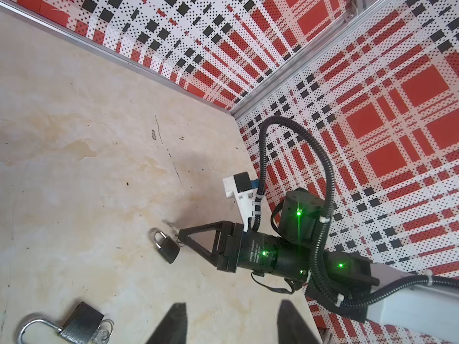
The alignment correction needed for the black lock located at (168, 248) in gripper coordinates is 0.095 m left and 0.147 m down.
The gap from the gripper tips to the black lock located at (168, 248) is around 0.274 m.
